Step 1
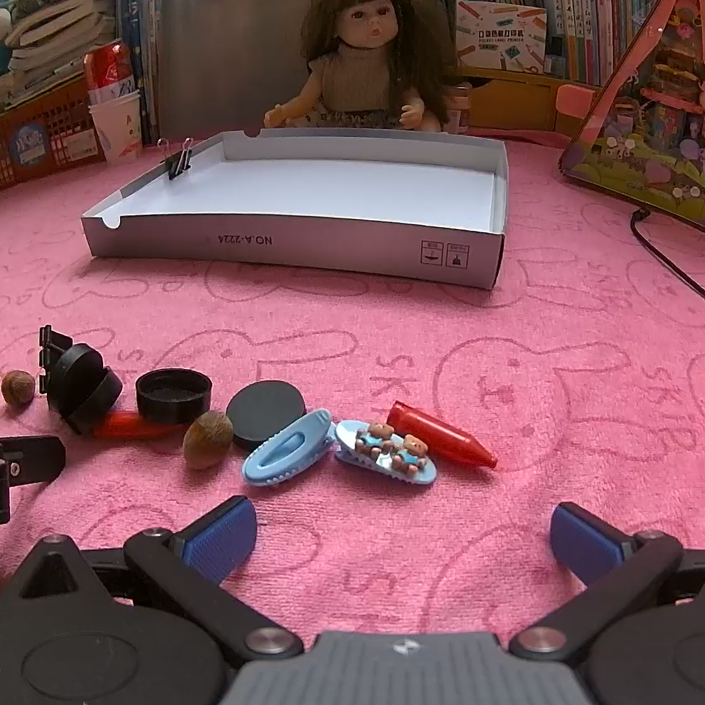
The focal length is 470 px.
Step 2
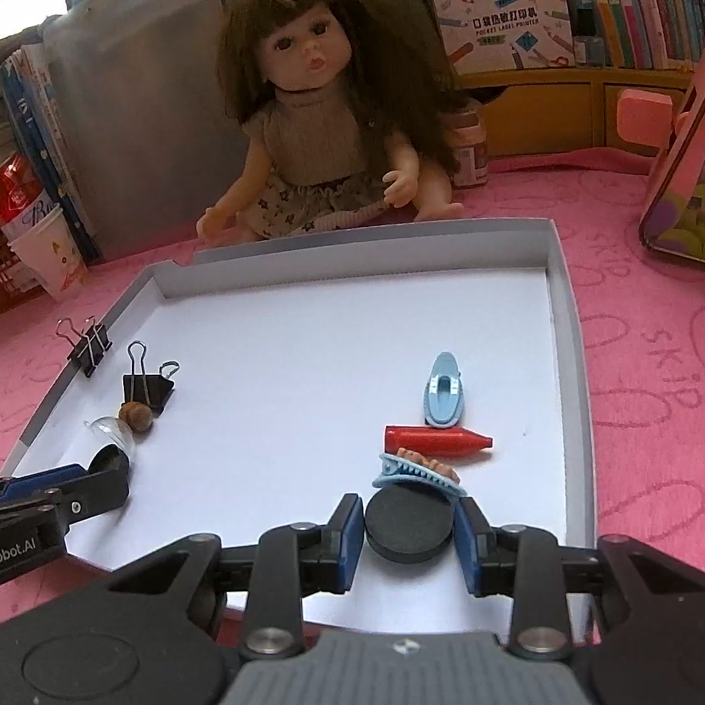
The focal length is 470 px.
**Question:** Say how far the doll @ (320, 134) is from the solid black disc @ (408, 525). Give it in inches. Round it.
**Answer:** 12

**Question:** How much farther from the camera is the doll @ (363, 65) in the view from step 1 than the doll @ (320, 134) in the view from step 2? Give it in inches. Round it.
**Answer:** 5

